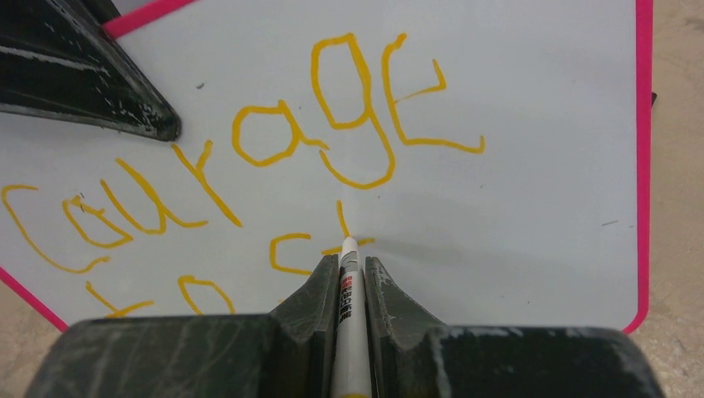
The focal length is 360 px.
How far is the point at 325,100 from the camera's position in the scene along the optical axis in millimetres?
160

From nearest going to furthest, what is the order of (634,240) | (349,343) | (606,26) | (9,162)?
(349,343), (606,26), (9,162), (634,240)

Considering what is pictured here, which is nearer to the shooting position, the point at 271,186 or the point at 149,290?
the point at 271,186

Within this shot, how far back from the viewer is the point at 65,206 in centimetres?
18.0

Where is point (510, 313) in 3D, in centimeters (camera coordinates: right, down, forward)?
(9.5, 6.8, 22.3)

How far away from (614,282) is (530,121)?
0.399ft

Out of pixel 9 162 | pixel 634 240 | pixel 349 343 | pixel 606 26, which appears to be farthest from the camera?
pixel 634 240

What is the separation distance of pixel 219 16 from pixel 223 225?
98 millimetres

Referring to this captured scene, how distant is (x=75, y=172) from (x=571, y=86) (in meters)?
0.235

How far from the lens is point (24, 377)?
1.261ft

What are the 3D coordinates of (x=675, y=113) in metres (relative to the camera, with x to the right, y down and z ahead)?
(0.272, -0.078, 0.306)

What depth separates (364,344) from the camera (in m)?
0.089

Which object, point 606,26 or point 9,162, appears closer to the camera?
point 606,26

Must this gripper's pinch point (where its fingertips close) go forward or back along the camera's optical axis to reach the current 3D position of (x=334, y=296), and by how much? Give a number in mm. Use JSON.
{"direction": "back", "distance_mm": 47}

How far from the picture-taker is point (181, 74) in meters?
0.152

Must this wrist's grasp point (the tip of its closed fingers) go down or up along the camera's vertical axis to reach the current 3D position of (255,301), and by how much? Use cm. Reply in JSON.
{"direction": "down", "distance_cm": 3.2}

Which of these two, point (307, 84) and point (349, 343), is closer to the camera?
point (349, 343)

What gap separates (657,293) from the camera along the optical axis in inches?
10.35

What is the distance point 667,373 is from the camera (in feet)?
0.802

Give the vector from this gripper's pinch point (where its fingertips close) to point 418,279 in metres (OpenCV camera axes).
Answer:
(0.037, 0.018, 0.061)

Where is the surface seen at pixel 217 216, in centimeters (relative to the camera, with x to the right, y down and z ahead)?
(-7.3, 0.7, 18.6)

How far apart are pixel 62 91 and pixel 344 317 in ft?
0.474

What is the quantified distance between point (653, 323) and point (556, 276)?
0.380 feet

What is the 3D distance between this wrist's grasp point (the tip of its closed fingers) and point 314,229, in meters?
0.050

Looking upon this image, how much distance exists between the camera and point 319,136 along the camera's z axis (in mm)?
167

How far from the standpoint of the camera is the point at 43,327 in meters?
0.401

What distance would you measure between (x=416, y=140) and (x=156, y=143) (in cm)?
12.1
